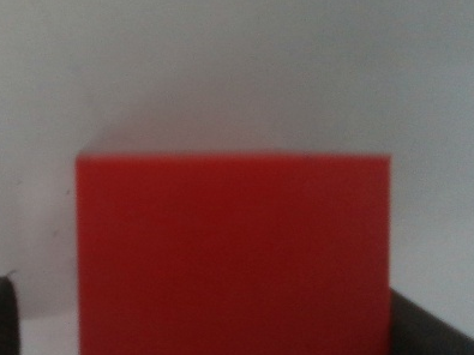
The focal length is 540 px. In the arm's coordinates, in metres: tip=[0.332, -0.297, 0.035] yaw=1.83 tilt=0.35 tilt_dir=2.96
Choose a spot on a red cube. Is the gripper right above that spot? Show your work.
Red cube: at (234, 293)
Where the gripper would land: (181, 305)
Gap right in the image: about 0.006 m
Gap up in the image: about 0.009 m
Image right, in the arm's axes = (cos(yaw), sin(yaw)) = (cos(1.83), sin(1.83)) = (-0.256, 0.967)
Image up, in the arm's axes = (-sin(yaw), cos(yaw)) = (-0.967, -0.256)
Move = gap right * image right + gap up * image up = 0.006 * (-0.256, 0.967) + 0.009 * (-0.967, -0.256) = (-0.010, 0.003) m
Target = tip + move = (0.332, -0.297) + (-0.010, 0.003) = (0.322, -0.294) m
Length of the move = sqrt((-0.010)^2 + 0.003^2) = 0.010 m
Lined up (within 0.02 m)? 0.010 < 0.02, so yes
